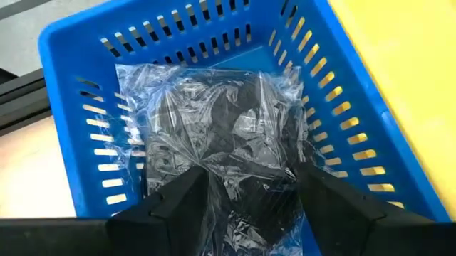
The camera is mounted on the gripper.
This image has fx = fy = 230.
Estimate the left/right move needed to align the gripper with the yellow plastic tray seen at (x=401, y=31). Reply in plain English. Roughly 3.8 in to the right for the yellow plastic tray.
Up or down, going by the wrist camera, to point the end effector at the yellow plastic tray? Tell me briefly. Up, in the image.
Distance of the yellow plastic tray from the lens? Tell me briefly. The depth is 5.6 in.
